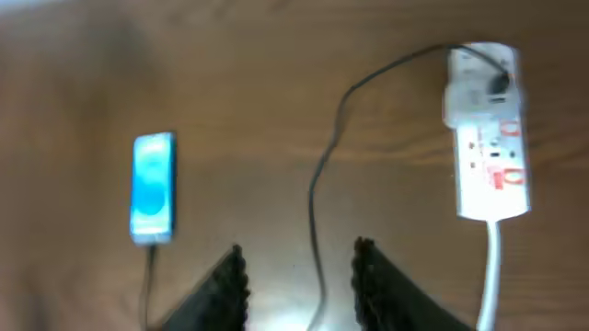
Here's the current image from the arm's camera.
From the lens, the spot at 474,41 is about 0.375 meters away.
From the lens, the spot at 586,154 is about 0.322 meters away.
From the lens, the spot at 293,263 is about 0.390 meters away.
